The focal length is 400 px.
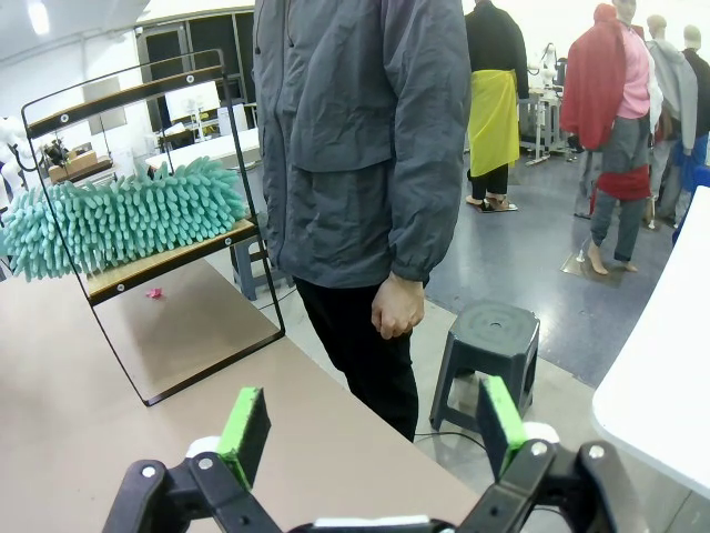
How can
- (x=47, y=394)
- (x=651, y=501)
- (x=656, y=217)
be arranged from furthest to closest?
(x=656, y=217) → (x=651, y=501) → (x=47, y=394)

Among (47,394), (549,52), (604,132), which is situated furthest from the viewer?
(549,52)

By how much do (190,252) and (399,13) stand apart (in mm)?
404

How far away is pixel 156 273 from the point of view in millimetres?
386

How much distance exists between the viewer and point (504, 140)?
2539 millimetres

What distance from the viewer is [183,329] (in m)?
0.56

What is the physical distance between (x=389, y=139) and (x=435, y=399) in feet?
3.19

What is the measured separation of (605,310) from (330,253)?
1670 mm

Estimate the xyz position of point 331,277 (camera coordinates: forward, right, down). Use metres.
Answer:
(0.677, -0.043, 0.001)

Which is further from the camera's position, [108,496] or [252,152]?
[252,152]

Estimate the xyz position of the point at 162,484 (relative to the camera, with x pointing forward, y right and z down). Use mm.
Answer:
(86, -51, 55)

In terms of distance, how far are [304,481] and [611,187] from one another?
210.3cm

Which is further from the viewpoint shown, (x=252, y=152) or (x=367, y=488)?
(x=252, y=152)

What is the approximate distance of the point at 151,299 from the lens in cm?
64.9

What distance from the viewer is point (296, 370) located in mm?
470

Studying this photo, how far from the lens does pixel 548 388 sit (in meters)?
1.38

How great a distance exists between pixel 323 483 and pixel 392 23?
54.9cm

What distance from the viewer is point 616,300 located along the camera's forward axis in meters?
1.77

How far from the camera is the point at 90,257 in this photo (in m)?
0.37

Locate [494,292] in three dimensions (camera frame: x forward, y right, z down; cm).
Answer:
(199.6, 71.6, 8.4)

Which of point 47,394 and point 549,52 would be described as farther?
point 549,52

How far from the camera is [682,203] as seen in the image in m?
2.32

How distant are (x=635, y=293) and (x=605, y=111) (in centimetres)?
97.0
